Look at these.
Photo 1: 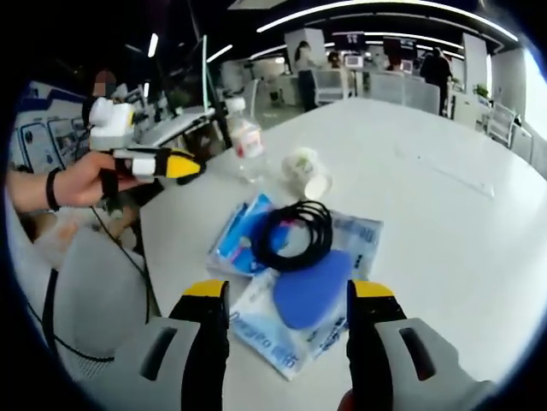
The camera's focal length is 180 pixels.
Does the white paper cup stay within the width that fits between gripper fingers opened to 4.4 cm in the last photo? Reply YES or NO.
NO.
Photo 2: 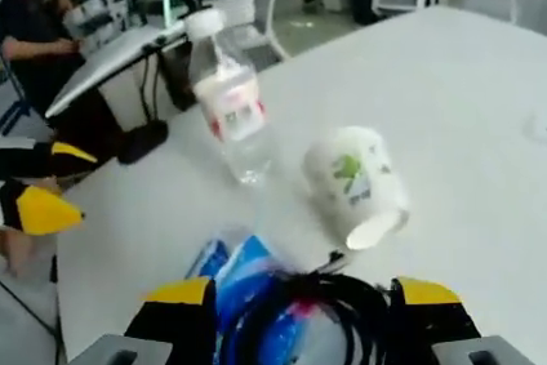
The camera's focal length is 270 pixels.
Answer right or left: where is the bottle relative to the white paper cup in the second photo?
Left.
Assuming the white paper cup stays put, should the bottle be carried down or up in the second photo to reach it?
Down.
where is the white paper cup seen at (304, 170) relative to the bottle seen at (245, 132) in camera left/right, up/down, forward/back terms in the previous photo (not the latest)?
Right: 10.4 cm, down: 7.7 cm, back: 2.1 cm.
